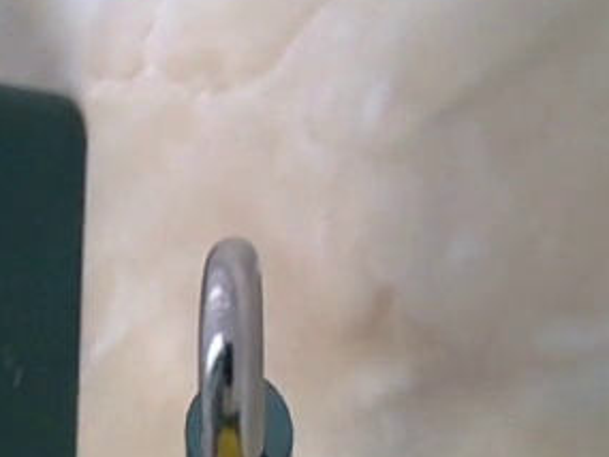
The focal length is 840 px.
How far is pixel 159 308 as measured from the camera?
157mm

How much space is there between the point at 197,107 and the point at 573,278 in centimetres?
7.5

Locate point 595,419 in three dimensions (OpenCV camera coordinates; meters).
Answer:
(0.036, 0.024, 0.107)

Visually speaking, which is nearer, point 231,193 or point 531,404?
point 531,404

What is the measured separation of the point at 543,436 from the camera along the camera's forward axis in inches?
4.38

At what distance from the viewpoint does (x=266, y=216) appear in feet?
0.466

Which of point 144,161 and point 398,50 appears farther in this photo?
point 144,161

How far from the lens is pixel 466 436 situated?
118 millimetres

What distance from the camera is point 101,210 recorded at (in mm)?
169

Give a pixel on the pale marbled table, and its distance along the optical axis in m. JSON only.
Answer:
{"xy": [556, 90], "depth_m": 0.113}

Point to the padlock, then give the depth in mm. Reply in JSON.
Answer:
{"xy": [240, 455], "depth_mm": 80}

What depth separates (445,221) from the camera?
12.1 centimetres

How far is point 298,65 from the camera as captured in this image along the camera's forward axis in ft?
0.456

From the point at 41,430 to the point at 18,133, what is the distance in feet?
0.191

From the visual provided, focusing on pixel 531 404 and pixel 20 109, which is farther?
pixel 20 109

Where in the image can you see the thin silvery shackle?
(231, 306)

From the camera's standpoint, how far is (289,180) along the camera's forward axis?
0.457 ft

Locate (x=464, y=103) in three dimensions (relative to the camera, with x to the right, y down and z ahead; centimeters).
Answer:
(2.2, -1.7, 12.1)
